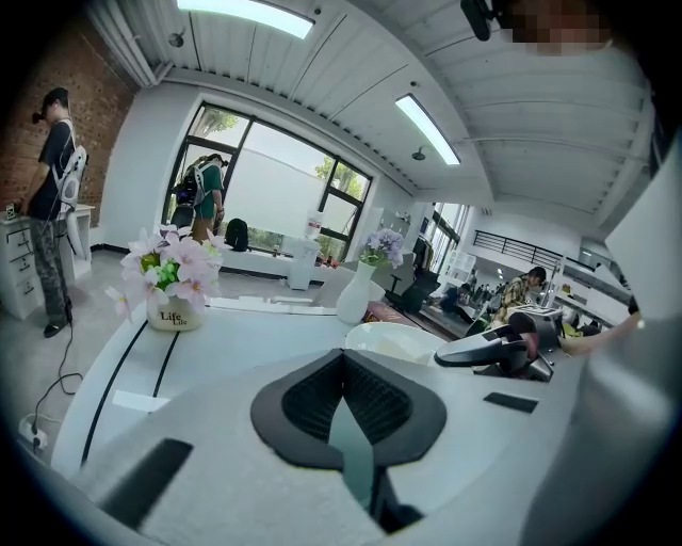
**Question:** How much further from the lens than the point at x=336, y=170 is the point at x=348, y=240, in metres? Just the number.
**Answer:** 0.67

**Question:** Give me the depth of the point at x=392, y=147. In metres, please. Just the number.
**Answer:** 2.40

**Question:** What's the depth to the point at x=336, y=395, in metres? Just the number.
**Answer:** 0.09

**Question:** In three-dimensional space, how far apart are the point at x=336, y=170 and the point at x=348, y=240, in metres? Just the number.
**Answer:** 1.51

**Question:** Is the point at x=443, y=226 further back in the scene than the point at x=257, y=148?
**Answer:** Yep.

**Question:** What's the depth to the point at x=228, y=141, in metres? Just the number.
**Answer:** 1.85

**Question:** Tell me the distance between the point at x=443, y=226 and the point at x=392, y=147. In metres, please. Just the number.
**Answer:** 3.28

